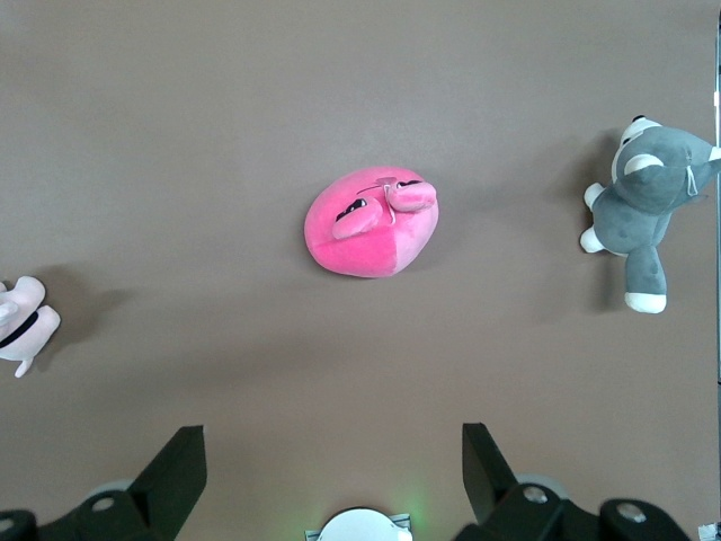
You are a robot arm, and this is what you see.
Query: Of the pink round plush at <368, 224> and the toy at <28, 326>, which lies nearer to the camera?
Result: Pretty sure it's the pink round plush.
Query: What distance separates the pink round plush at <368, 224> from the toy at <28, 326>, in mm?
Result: It comes to 513 millimeters.
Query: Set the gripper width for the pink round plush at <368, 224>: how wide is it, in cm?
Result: Somewhere near 17.9 centimeters.
